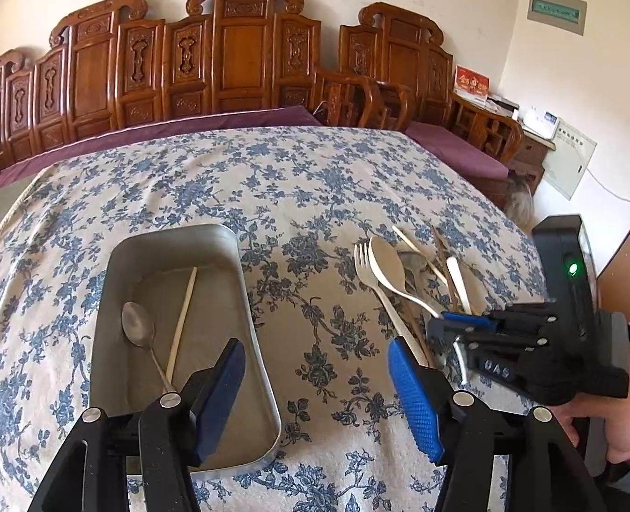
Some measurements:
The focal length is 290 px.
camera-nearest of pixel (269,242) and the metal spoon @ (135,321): The metal spoon @ (135,321)
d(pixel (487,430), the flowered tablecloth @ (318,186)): 41.9 centimetres
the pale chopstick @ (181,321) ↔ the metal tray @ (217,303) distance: 3.9 centimetres
